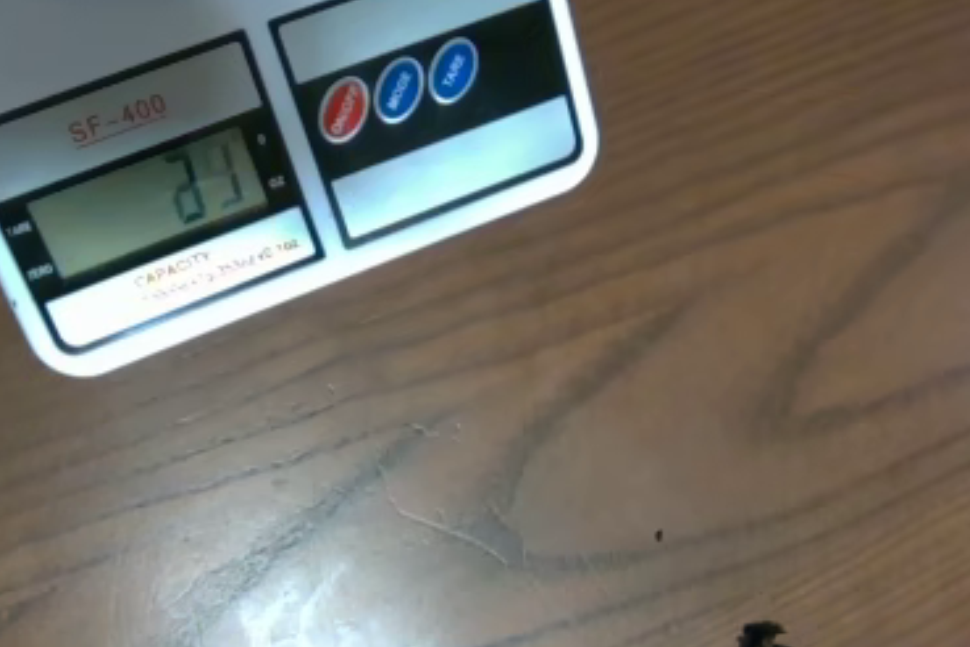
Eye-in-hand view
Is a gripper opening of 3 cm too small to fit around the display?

no

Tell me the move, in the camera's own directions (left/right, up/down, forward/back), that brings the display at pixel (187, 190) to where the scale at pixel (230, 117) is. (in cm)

right 1.0, up 1.7 and back 0.2

